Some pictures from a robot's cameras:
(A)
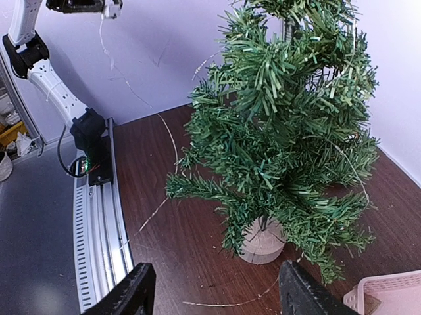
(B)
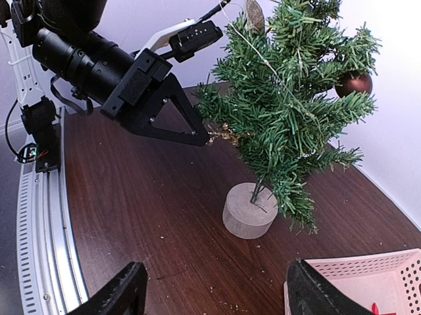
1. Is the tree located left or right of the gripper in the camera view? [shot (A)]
right
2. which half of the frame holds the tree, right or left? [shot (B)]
right
